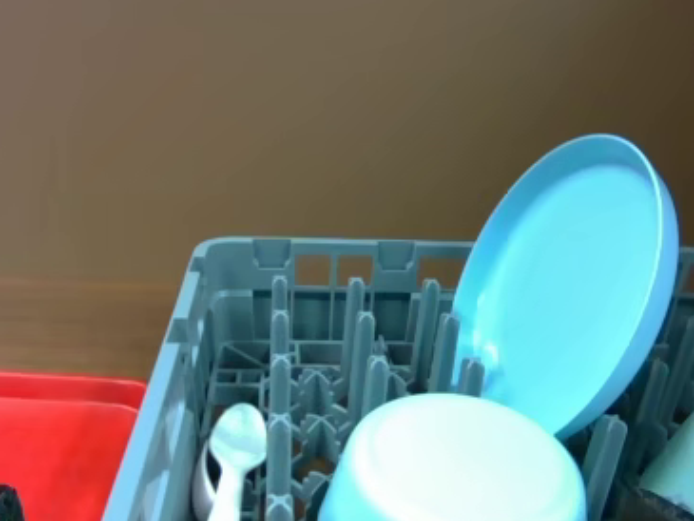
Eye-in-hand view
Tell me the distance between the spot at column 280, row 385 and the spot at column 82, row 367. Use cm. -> 18.3 cm
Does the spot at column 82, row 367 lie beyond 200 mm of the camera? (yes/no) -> yes
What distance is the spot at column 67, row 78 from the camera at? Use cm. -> 54.8 cm
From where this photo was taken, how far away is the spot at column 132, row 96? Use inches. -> 21.9 in
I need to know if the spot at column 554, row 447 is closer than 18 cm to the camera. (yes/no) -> no
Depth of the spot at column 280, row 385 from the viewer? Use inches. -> 15.2 in
